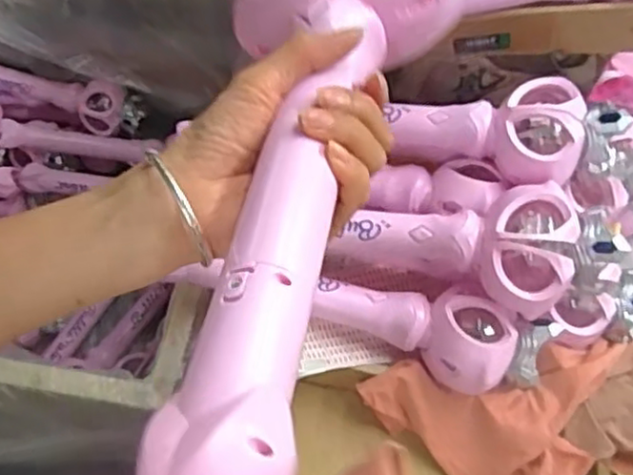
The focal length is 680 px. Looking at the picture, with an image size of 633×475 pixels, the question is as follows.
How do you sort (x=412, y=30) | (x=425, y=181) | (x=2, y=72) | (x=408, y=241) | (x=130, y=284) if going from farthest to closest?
(x=2, y=72) > (x=425, y=181) > (x=408, y=241) > (x=412, y=30) > (x=130, y=284)

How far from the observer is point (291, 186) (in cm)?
27.6

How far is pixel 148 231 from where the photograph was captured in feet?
0.940

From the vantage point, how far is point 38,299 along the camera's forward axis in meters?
0.291

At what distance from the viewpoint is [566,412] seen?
588mm

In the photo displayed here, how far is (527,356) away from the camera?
593mm

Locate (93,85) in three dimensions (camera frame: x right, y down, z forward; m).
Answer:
(-0.352, -0.239, 1.059)

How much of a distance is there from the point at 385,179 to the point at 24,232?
1.383ft

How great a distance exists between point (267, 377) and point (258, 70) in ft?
0.493

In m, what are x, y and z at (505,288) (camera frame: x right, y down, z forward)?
(0.154, 0.043, 0.570)

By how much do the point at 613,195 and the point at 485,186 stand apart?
0.130 meters

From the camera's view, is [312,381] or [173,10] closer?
[312,381]

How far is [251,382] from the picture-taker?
215mm

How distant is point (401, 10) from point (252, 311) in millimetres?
195

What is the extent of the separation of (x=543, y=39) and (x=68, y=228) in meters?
0.498

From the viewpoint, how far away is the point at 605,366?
1.973ft

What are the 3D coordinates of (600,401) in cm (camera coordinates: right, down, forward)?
(24.7, 14.4, 61.0)

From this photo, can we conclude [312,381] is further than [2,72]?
No

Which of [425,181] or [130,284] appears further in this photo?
[425,181]

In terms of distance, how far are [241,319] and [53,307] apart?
0.360 feet

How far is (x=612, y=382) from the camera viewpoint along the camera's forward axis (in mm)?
619

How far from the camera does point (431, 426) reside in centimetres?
61.1

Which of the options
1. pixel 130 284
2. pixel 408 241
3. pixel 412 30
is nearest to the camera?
pixel 130 284
